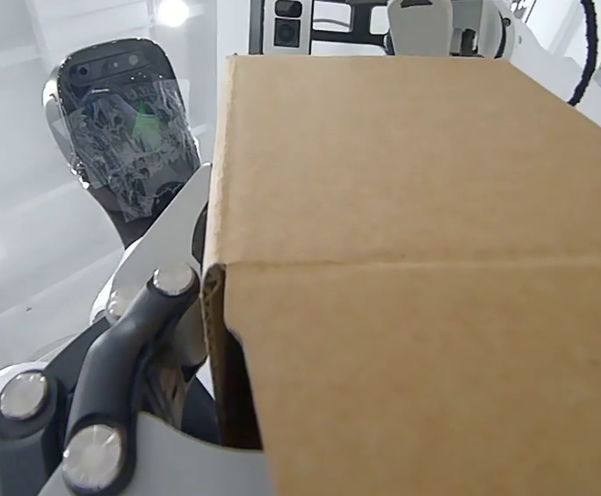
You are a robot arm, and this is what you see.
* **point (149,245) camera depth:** 0.099 metres
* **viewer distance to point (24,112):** 3.577 metres
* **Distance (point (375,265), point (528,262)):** 0.024 metres
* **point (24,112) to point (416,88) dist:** 4.527 metres
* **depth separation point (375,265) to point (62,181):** 4.222 metres
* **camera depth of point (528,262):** 0.069 metres
